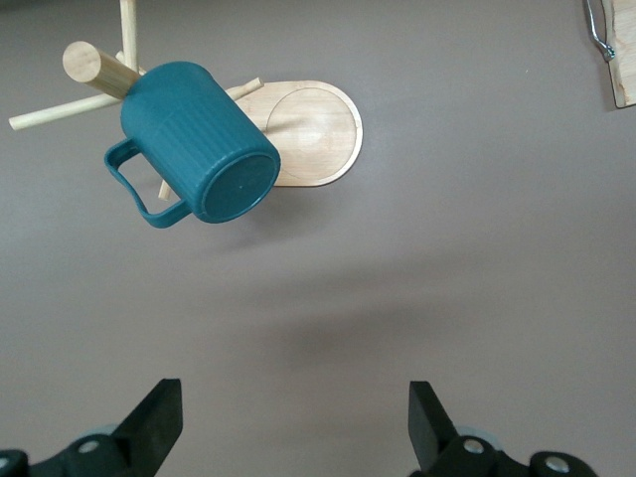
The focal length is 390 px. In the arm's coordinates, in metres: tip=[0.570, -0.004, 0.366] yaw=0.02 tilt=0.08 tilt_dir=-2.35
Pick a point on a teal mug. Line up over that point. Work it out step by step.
Teal mug: pixel (195, 144)
Spot straight below the gripper: (330, 248)
Gap right in the picture ≈ -0.078 m
Gap up in the picture ≈ 0.114 m
Picture right, in the arm's axes = (cos(yaw), sin(yaw)) = (cos(0.02), sin(0.02)) = (1.000, 0.020)
Picture up, in the arm's axes = (-sin(yaw), cos(yaw)) = (-0.020, 1.000)
Move = gap right × picture right + gap up × picture up = -0.078 × (1.000, 0.020) + 0.114 × (-0.020, 1.000) = (-0.080, 0.112) m
New position = tip + move = (0.570, -0.004) + (-0.080, 0.112) = (0.490, 0.108) m
Distance to move = √((-0.080)² + 0.112²) = 0.138 m
Lined up already (within 0.02 m)? 0.138 ≥ 0.02, so no
